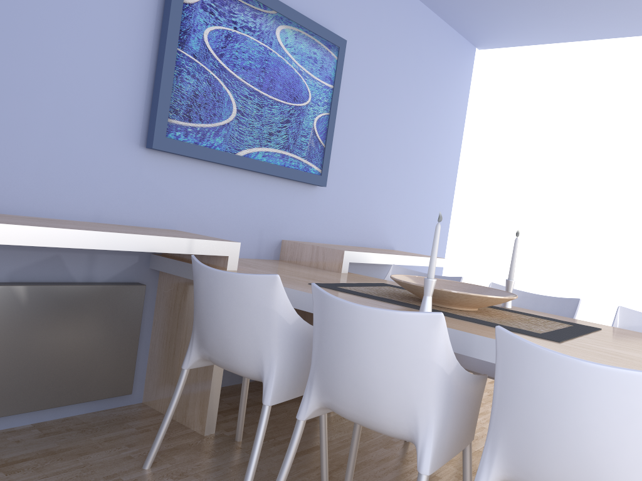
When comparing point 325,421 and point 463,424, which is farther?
point 325,421

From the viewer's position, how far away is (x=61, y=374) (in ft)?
7.36

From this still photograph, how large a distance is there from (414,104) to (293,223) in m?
1.56

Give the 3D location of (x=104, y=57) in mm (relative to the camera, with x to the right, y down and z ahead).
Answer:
(-893, -753, 2291)

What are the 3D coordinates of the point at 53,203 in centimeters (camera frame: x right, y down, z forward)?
(-106, -15, 221)

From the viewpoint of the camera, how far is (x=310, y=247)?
3.14 m

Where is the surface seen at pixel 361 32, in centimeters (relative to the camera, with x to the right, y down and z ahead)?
(26, -135, 361)

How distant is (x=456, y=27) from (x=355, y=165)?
1688mm

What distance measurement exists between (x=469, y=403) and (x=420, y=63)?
321 centimetres

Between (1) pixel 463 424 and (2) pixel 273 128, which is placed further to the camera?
(2) pixel 273 128

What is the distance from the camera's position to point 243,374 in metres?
1.90

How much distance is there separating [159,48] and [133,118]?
1.10 feet

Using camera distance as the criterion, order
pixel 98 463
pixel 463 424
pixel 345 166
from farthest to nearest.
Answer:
pixel 345 166 → pixel 98 463 → pixel 463 424

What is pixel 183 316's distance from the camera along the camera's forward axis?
251 centimetres

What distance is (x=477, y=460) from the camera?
2537 millimetres

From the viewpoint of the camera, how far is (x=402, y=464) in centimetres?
237

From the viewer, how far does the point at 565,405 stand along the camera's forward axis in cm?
118

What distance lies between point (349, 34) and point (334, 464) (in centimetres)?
255

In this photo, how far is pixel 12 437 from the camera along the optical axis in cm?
212

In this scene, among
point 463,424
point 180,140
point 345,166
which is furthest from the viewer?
point 345,166

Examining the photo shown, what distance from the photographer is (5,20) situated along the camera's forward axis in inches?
78.3

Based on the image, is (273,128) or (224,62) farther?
(273,128)

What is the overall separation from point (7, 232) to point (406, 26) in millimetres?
3206
